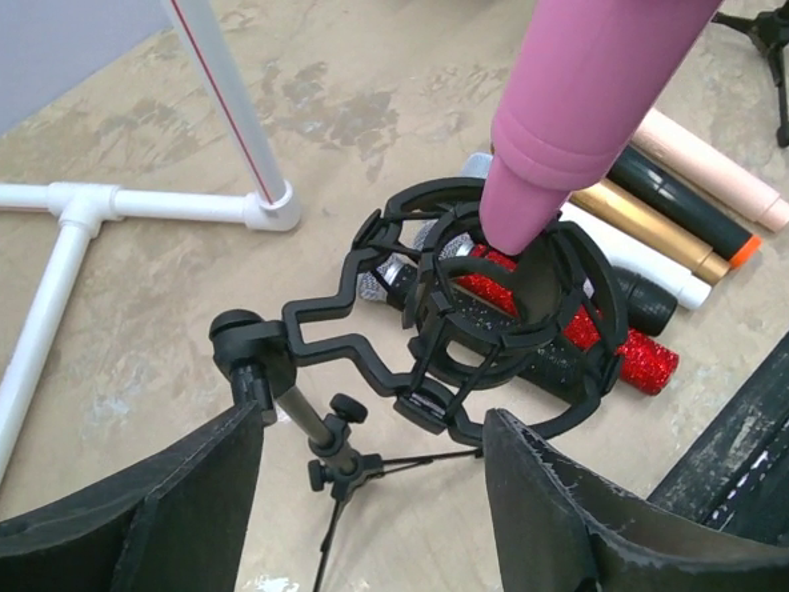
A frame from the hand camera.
<question>Distance the end effector must still advance to draw level with the pink microphone located at 603,52 in millimetres? A rough figure will do. Just the number.</question>
<answer>32</answer>
<question>How far do I shift left or right to line up with the pink microphone located at 603,52 in millimetres? A rough figure will do. Just the number. Positive means left.</question>
<answer>-47</answer>
